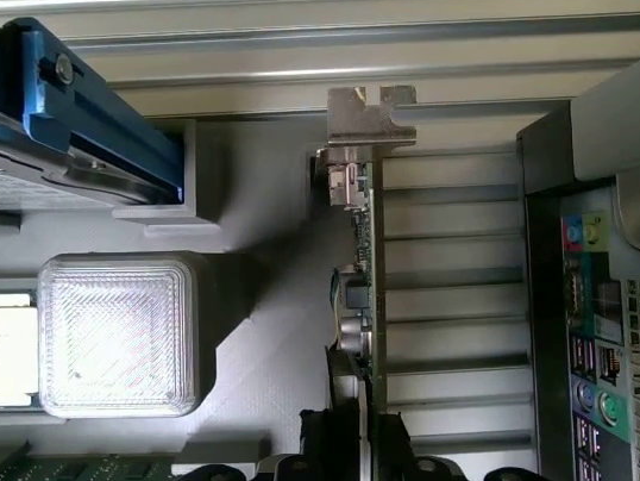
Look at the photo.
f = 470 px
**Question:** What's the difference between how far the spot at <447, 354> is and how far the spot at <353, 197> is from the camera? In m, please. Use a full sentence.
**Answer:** Measured from the camera, the spot at <447, 354> sits behind the spot at <353, 197> by 0.080 metres.

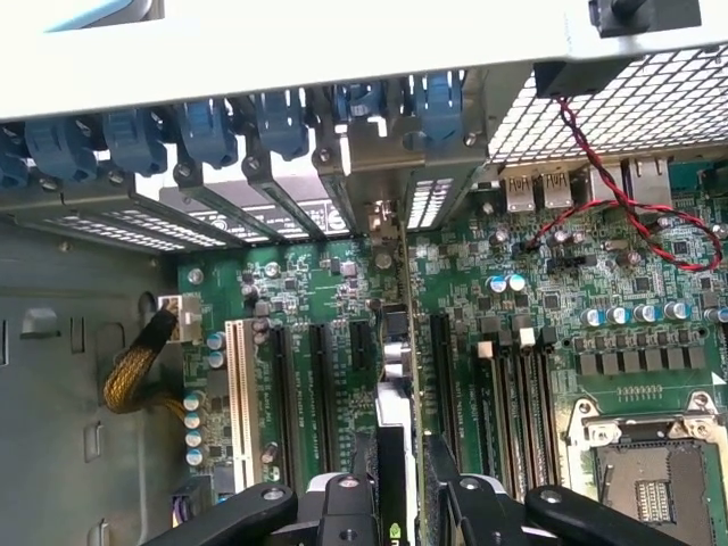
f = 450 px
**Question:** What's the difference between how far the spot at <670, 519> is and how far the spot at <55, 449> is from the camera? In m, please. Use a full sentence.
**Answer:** Measured from the camera, the spot at <670, 519> sits behind the spot at <55, 449> by 0.058 metres.

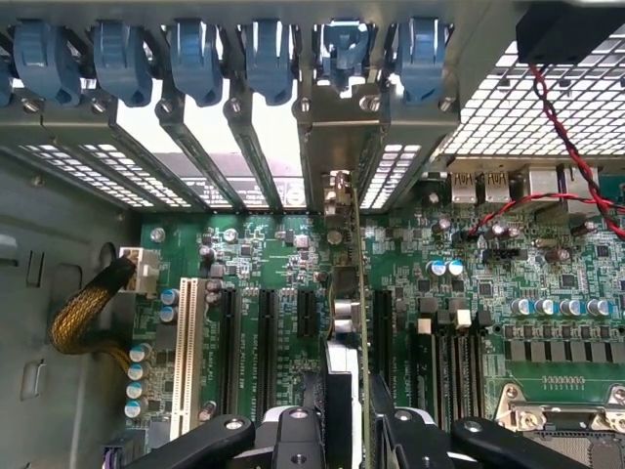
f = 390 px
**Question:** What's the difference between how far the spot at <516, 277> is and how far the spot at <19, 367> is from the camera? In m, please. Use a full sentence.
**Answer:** Measured from the camera, the spot at <516, 277> sits behind the spot at <19, 367> by 0.070 metres.

